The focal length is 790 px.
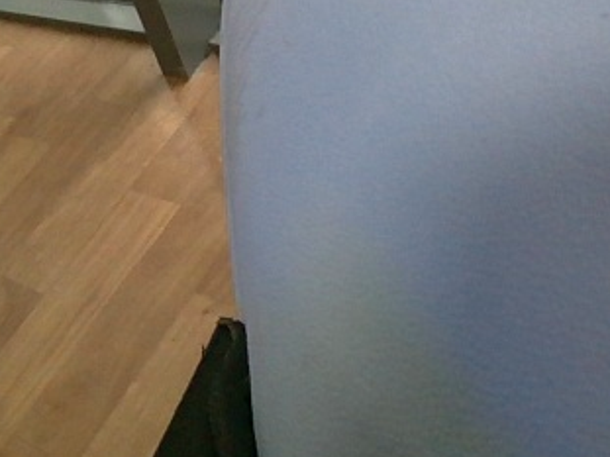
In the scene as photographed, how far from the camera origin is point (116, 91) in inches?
50.53

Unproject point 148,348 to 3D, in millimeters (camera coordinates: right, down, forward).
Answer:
(-186, 141, 917)

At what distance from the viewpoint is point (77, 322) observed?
3.168 feet

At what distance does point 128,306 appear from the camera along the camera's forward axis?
966 millimetres

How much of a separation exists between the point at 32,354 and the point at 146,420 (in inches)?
7.69

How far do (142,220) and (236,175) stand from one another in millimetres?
1003

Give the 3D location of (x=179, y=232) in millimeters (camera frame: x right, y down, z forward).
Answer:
(-168, 5, 1032)

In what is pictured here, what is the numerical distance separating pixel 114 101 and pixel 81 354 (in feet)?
1.637

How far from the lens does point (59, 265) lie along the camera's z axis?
104.0cm

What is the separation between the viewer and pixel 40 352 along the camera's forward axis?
946mm

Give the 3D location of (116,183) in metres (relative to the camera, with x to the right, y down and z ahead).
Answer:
(-0.278, -0.066, 1.130)

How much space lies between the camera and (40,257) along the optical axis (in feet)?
3.477

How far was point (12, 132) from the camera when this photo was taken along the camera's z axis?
1275mm

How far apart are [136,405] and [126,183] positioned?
374mm

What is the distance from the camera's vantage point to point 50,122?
4.173 ft

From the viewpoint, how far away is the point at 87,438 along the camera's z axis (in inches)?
33.54
